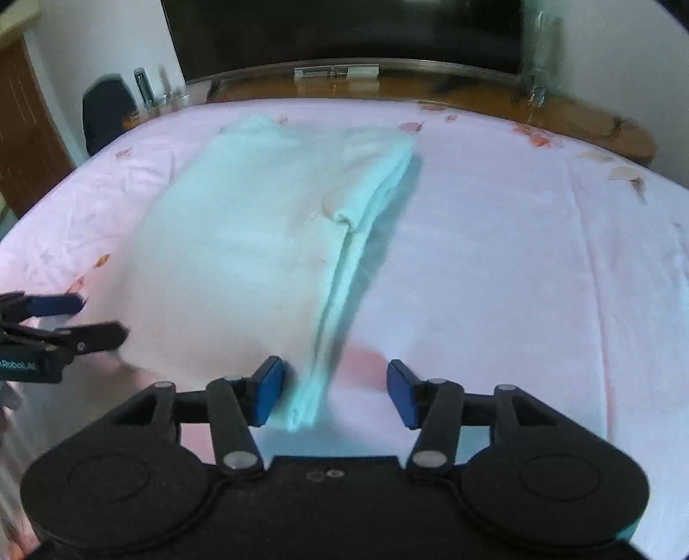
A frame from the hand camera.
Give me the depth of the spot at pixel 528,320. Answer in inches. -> roughly 6.8 inches
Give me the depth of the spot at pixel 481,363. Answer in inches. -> roughly 6.4 inches
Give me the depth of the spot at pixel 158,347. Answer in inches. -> roughly 7.0 inches
